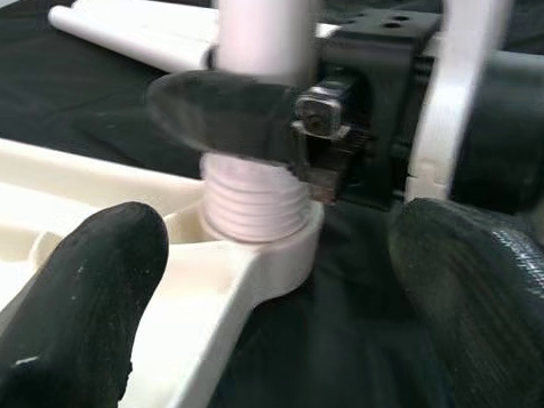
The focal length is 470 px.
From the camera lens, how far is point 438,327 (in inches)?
3.30

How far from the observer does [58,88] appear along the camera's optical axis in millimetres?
368

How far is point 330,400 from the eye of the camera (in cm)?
16.1

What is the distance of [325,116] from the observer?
0.129m

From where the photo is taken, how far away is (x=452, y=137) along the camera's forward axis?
12.2 centimetres

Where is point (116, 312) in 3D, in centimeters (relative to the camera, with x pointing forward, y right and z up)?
(7.0, -2.4, -1.7)

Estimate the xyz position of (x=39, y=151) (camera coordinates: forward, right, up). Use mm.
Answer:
(256, -133, 30)

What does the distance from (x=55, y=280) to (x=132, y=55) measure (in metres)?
0.399

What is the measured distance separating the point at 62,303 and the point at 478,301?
6.0 centimetres

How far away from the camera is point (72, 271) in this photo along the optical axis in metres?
0.067

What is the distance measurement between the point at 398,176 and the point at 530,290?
0.083 meters

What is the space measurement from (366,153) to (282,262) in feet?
0.219

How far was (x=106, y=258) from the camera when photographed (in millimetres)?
72

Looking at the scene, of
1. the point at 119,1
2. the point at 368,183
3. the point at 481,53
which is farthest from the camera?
the point at 119,1

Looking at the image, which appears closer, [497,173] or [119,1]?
[497,173]

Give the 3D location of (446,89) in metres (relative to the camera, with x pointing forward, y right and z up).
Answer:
(0.121, 0.045, 0.029)

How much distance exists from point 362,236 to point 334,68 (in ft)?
0.334

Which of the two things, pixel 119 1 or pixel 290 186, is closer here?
pixel 290 186

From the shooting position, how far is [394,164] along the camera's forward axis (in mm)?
142

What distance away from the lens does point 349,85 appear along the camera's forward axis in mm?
133

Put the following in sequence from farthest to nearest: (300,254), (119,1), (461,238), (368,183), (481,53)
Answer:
(119,1) → (300,254) → (368,183) → (481,53) → (461,238)

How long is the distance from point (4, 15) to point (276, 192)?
52.6 centimetres

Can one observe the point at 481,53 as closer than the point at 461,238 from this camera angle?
No
